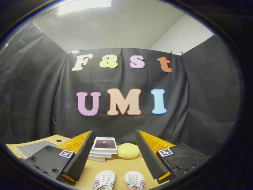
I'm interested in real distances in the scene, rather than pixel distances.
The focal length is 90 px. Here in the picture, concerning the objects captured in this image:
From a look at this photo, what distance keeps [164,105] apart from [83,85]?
1.024 m

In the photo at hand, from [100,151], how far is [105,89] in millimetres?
763

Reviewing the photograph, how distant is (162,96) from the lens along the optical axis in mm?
969

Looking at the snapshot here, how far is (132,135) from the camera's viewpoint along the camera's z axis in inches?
33.88

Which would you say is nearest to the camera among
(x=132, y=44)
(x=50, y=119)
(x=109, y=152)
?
(x=109, y=152)

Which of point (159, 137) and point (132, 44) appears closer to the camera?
point (159, 137)

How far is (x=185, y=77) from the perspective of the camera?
1023mm

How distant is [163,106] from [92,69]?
1054mm

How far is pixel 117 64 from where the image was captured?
3.532 feet

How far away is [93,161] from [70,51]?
183.6 cm

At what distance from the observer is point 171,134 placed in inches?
32.45

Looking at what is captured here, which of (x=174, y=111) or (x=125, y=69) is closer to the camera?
(x=174, y=111)

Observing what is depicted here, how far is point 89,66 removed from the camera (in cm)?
107.6

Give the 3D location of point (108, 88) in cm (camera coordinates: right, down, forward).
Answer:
(-20.4, -9.1, 99.6)

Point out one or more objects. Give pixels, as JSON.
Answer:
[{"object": "table", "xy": [114, 166]}]

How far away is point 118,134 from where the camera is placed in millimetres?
871

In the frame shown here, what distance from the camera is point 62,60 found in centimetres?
99.4

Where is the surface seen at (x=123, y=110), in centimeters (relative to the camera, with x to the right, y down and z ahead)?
(-3.1, 20.0, 93.1)
